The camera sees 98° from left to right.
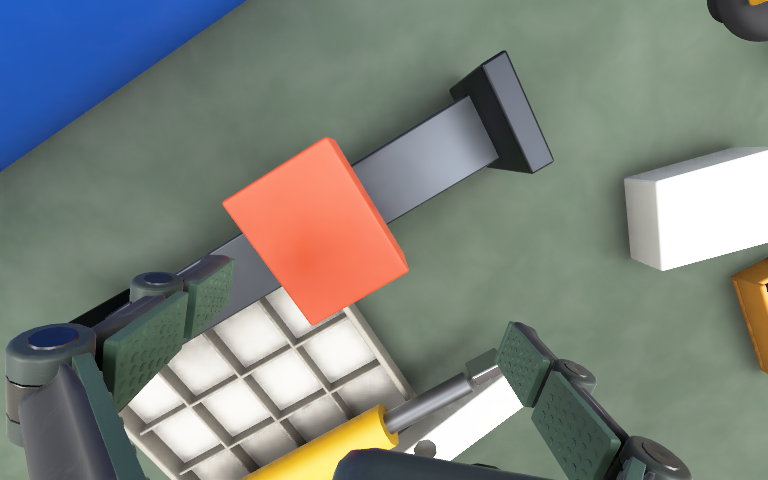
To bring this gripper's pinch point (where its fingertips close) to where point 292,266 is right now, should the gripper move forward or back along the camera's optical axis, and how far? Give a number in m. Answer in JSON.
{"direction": "forward", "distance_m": 0.027}

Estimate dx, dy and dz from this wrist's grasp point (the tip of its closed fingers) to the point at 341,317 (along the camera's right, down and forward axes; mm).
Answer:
(-31, 31, 123)

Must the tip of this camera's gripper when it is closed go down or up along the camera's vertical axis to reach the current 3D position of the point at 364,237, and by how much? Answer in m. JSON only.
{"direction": "up", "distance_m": 0.038}

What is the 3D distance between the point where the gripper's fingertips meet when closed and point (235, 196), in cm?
9.8

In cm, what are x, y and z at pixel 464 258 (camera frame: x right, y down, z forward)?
(7.1, 1.6, 29.7)

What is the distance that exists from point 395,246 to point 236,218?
9.1 centimetres

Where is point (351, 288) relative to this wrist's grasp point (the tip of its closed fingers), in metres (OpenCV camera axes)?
(-0.013, -0.007, 0.032)

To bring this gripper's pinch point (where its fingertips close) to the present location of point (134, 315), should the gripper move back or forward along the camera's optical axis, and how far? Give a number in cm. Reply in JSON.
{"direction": "back", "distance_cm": 6.9}

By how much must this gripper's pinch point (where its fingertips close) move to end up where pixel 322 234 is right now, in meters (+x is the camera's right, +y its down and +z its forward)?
(-0.029, -0.039, 0.023)

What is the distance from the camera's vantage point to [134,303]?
10.7 cm

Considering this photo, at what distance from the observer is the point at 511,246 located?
0.970ft

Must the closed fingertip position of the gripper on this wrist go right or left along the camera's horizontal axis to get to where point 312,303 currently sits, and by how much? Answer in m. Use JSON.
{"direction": "left", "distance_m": 0.037}

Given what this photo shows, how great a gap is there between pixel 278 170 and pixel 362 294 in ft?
0.28

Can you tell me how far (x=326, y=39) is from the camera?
0.814 feet

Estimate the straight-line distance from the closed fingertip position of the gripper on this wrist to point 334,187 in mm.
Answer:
70

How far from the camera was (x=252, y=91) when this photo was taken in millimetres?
255

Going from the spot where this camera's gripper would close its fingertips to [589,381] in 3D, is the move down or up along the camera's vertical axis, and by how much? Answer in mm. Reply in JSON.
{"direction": "down", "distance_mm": 19}

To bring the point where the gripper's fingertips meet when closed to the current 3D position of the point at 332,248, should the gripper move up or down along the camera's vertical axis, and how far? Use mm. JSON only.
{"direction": "up", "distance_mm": 31}

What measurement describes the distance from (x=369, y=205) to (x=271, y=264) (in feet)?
0.22

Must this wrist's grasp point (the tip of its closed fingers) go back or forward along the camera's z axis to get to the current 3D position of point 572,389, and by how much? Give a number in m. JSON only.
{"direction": "back", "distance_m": 0.045}
